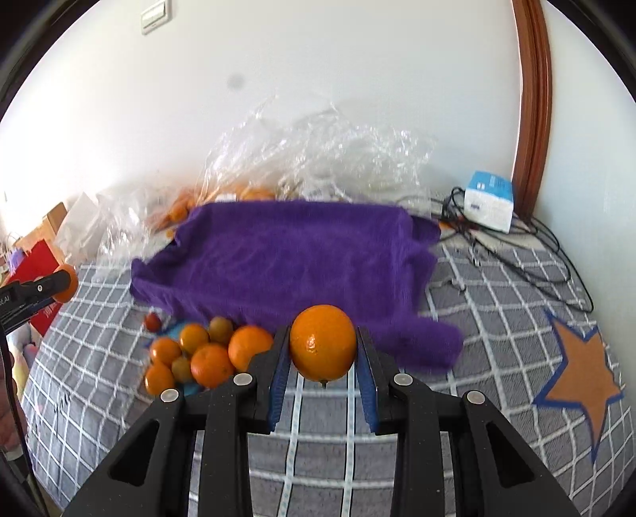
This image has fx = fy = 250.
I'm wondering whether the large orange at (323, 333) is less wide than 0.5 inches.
No.
